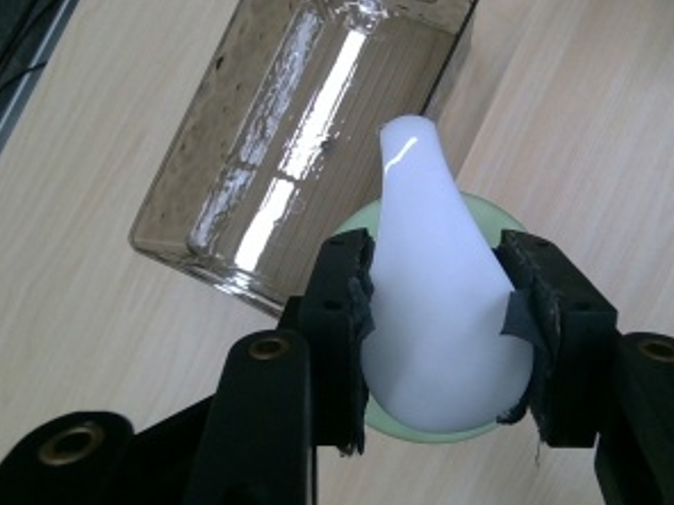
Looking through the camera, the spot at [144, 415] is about 0.433 m away.
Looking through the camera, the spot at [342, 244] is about 0.110 m away.
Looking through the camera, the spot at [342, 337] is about 0.078 m away.
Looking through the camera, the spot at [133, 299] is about 0.441 m away.
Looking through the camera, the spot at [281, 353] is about 0.071 m away.
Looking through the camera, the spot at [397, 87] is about 0.402 m away.
